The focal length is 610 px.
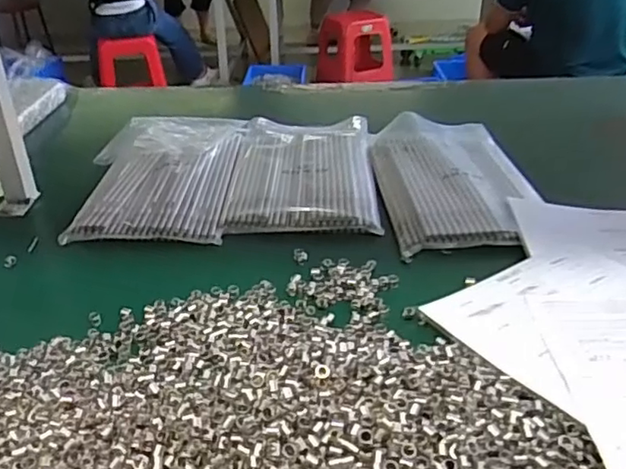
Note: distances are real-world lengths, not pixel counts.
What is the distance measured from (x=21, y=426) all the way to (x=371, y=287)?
1.088 ft

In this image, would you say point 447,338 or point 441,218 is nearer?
point 447,338

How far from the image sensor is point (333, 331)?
0.53 metres

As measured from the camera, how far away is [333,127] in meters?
0.95

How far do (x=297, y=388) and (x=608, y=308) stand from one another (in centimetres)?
29.0

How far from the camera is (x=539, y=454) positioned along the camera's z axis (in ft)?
1.36

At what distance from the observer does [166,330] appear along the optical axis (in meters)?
0.54

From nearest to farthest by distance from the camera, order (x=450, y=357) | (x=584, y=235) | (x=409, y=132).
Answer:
(x=450, y=357) < (x=584, y=235) < (x=409, y=132)

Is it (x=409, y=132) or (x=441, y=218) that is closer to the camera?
(x=441, y=218)

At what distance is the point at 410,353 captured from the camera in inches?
19.84

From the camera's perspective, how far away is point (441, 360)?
49.5 cm

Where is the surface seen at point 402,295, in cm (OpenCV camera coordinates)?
(8.6, 5.9, 59.2)

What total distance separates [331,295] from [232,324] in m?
0.10

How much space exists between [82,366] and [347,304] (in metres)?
0.24

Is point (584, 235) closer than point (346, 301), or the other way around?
point (346, 301)

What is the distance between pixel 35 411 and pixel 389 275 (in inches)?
13.61

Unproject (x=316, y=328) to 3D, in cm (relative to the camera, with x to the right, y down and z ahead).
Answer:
(0.3, 8.3, 53.4)

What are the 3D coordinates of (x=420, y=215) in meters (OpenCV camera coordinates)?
(0.122, -0.022, 0.702)

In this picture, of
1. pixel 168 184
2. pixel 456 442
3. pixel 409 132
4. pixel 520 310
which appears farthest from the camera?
pixel 409 132

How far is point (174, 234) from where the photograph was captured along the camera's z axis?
691 millimetres

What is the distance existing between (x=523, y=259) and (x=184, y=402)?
37.2 centimetres

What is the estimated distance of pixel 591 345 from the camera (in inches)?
19.69

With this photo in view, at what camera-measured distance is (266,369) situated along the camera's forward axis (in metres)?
0.47
